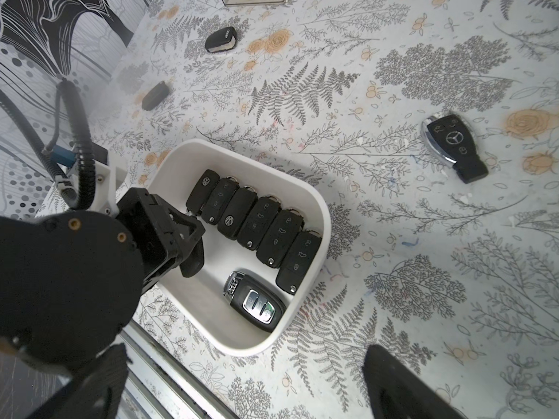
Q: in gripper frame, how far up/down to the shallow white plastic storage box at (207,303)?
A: You'd move 12.0 cm down.
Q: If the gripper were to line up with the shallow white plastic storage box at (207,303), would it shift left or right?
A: Confirmed: left.
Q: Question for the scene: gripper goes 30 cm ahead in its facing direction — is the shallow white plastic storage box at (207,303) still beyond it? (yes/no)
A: No
